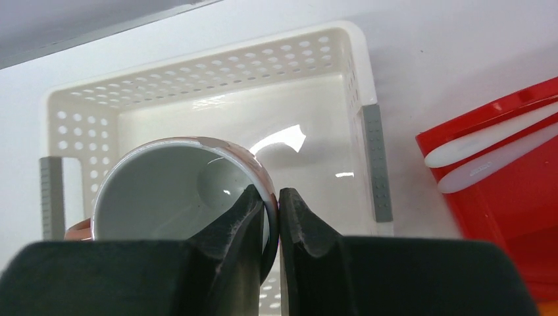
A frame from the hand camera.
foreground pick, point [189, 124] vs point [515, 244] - Point [515, 244]
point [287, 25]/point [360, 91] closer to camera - Point [360, 91]
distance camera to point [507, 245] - 23 centimetres
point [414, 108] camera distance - 26 centimetres
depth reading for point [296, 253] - 7 centimetres
